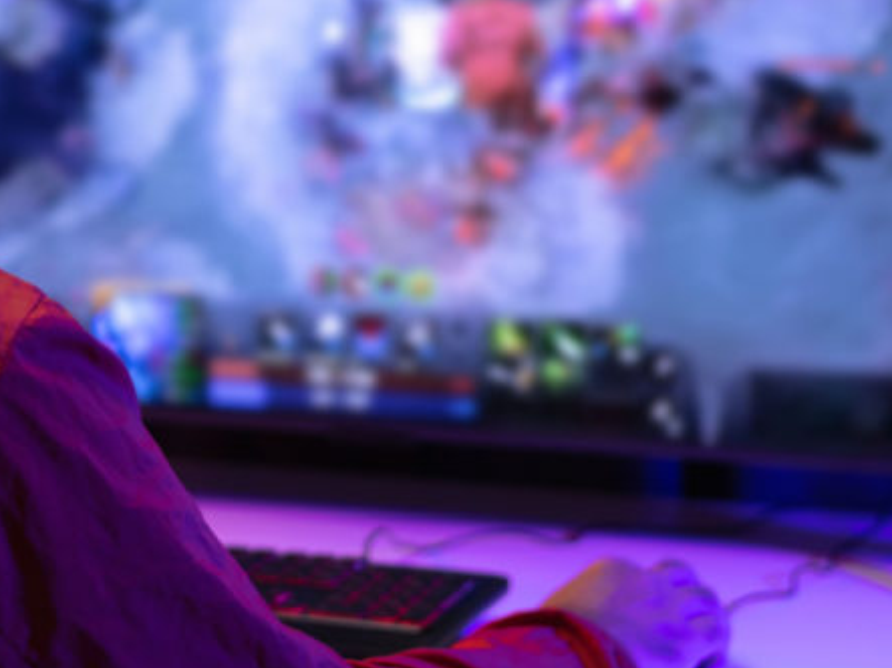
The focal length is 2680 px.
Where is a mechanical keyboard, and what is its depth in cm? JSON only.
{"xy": [369, 600], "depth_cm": 147.5}
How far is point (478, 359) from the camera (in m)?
1.779
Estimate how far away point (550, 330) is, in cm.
176.4
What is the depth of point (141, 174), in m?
1.885
